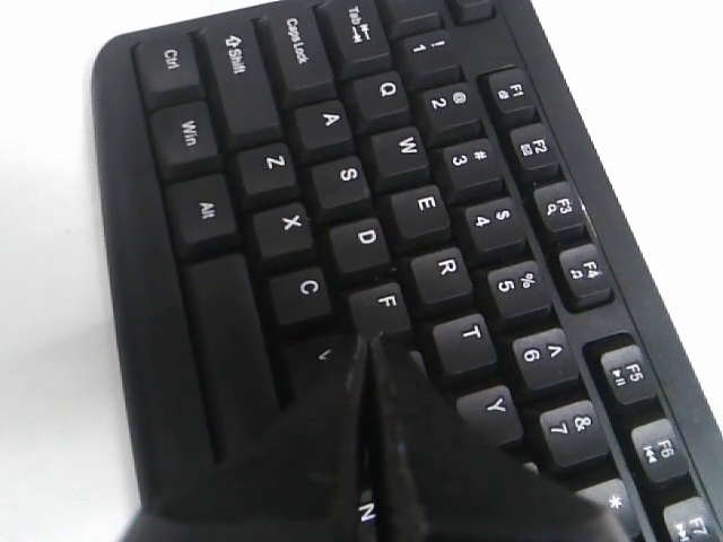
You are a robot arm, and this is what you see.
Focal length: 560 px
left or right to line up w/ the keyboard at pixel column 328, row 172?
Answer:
left
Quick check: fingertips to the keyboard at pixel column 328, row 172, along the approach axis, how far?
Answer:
approx. 55 millimeters
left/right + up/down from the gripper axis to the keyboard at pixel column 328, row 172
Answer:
left by 10 millimeters, up by 39 millimeters
